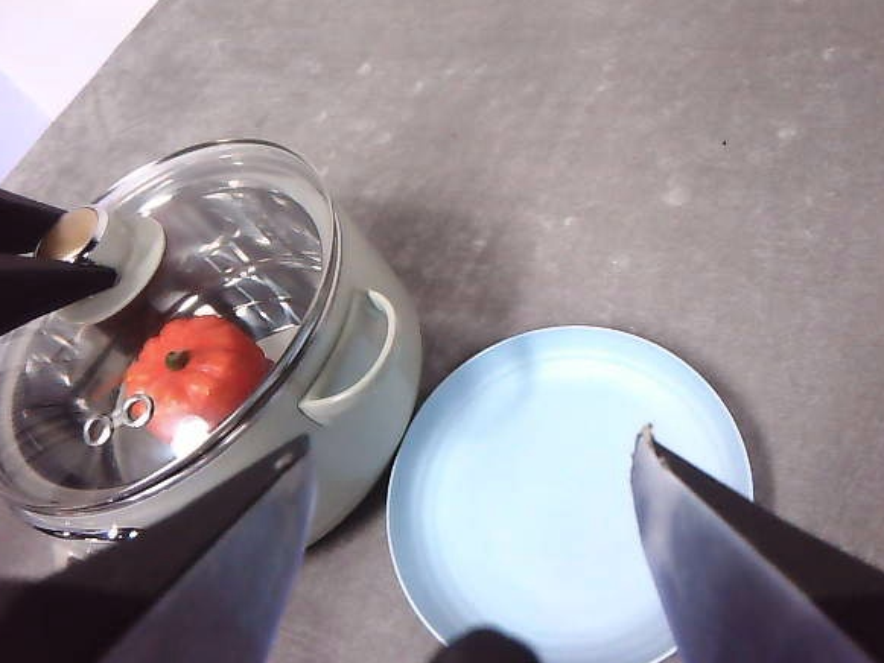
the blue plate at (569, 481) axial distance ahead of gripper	0.219 m.
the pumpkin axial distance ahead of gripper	0.244 m.
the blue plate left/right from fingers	Right by 0.055 m.
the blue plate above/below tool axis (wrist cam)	Down by 0.157 m.
